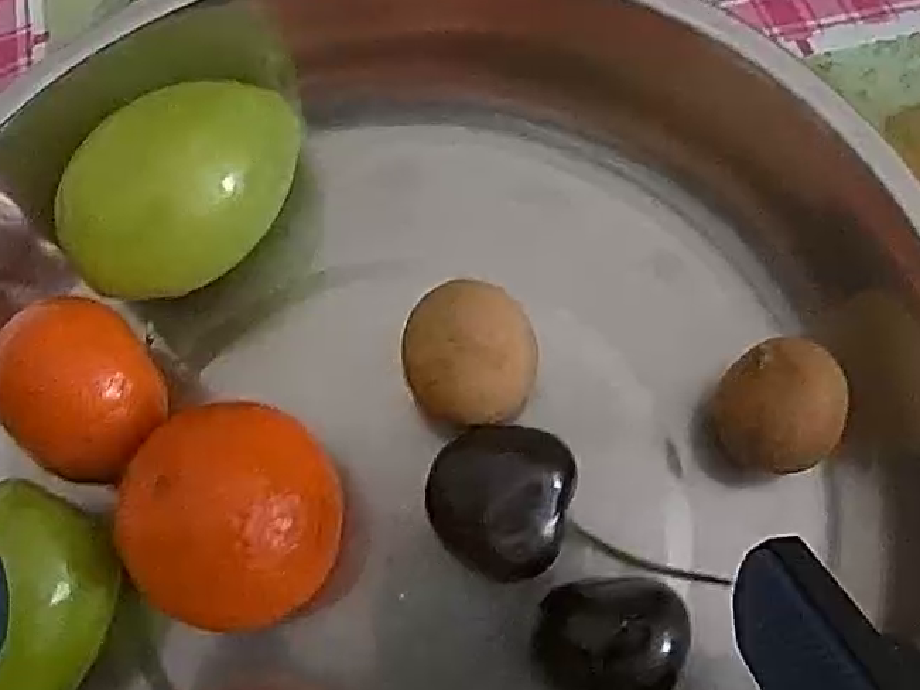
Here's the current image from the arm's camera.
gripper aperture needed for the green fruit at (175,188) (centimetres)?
5.2 centimetres
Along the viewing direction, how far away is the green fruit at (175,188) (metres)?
0.158 metres
